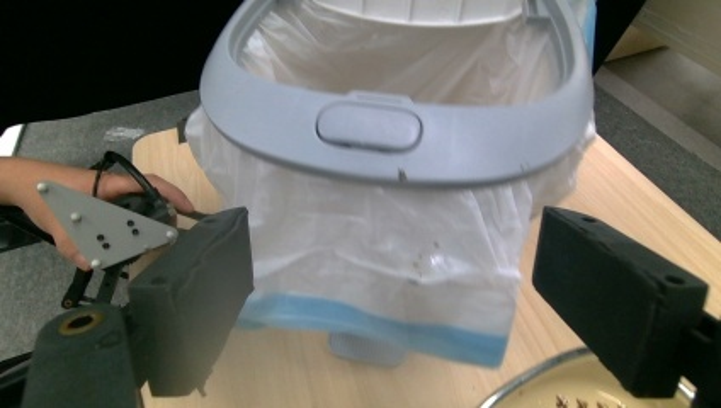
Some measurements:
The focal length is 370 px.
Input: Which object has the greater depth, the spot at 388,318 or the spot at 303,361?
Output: The farther one is the spot at 303,361.
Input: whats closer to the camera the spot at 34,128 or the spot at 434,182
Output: Should be the spot at 434,182.
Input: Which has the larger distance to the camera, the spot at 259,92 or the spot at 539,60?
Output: That's the spot at 539,60.
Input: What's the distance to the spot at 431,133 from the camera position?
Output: I'd say 14 cm.
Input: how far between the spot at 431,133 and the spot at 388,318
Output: I'd say 9 cm.
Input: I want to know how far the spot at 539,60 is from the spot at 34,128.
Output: About 198 cm.
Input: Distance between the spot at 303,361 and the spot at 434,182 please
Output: ~26 cm
